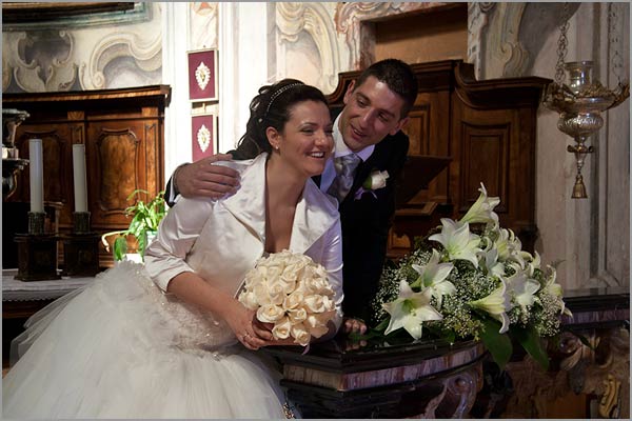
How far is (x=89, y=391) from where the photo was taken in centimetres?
210

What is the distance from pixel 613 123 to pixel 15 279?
155 inches

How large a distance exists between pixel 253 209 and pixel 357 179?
0.44m

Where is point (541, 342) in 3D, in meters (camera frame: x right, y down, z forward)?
(0.82, 0.48, 2.79)

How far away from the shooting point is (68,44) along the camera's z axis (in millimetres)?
9758

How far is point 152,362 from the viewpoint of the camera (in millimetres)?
2125

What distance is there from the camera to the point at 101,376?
83.6 inches

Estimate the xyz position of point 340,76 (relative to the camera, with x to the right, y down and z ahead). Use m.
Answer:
(0.23, -1.23, 7.04)

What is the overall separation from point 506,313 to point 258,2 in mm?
6744

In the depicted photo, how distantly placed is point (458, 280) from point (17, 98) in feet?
27.1

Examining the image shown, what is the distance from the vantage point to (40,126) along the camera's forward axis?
31.0ft

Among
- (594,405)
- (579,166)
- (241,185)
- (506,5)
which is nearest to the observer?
(241,185)

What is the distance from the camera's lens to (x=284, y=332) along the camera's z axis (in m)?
1.82

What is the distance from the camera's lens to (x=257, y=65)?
850 centimetres

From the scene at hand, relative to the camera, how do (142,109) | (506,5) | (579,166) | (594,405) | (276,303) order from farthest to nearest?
1. (142,109)
2. (506,5)
3. (579,166)
4. (594,405)
5. (276,303)

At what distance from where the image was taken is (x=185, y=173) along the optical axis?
2.21 m

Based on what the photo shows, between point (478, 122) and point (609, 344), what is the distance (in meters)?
3.14

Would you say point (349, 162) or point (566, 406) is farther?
point (566, 406)

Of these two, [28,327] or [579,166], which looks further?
[579,166]

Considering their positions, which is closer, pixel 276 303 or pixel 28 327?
pixel 276 303

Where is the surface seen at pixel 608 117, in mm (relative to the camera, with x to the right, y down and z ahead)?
(2012, -642, 5309)

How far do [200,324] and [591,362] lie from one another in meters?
1.91

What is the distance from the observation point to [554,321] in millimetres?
2557
